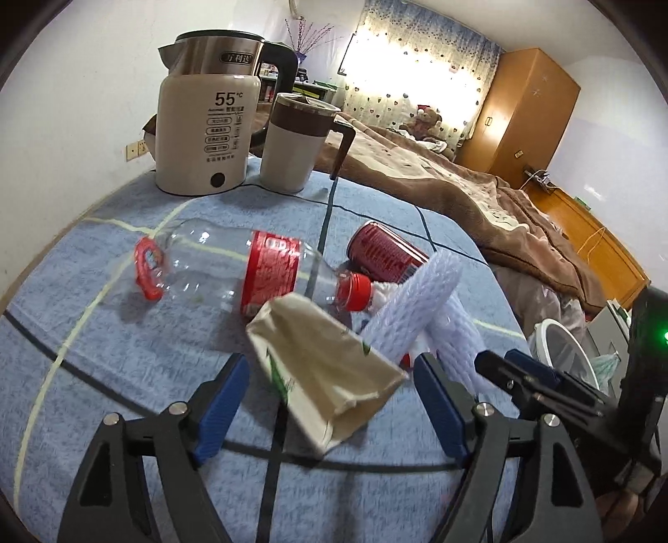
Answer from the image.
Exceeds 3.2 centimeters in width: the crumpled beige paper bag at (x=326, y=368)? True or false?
true
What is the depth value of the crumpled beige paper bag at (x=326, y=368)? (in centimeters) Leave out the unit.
14.0
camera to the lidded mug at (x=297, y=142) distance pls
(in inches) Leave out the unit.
11.3
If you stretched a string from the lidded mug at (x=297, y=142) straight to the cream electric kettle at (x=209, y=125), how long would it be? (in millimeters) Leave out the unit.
113
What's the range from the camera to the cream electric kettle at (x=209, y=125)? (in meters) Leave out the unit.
0.226
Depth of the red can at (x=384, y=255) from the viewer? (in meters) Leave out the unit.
0.227
